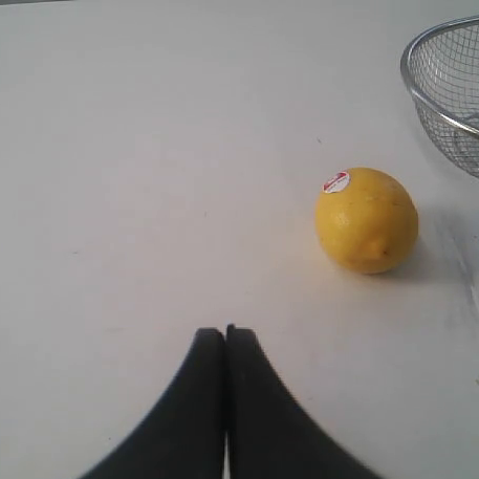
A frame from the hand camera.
Query: Left/right offset of the basket seen at x=478, y=73 with respect to the end effector?
Result: 21.0 cm to the right
Query: left or right of the gripper, the lemon seen at x=367, y=220?
Result: Right
Query: how far ahead along the gripper direction is the basket seen at x=478, y=73
Result: Roughly 33.9 cm
Query: Report the distance the lemon seen at x=367, y=220 lies ahead of the fingertips along the gripper's heading.
Result: Roughly 14.9 cm
